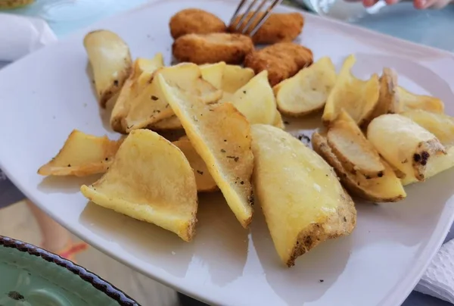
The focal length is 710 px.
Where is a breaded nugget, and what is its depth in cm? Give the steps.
Position in the image: (212, 48)
Endpoints: (172, 48), (253, 47)
Apparent size = sqrt((253 - 172)**2 + (48 - 47)**2) = 81 px
True size ~ 5.1 cm
Depth = focal length * true size / apparent size = 710 * 5.1 / 81 = 44.7 cm
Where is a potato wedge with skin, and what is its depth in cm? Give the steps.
Position in the image: (218, 145)
Endpoints: (162, 75), (251, 219)
Apparent size = sqrt((251 - 162)**2 + (219 - 75)**2) = 169 px
True size ~ 7.7 cm
Depth = focal length * true size / apparent size = 710 * 7.7 / 169 = 32.3 cm
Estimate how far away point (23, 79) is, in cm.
41.4
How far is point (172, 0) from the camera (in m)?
0.536
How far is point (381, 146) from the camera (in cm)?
34.4
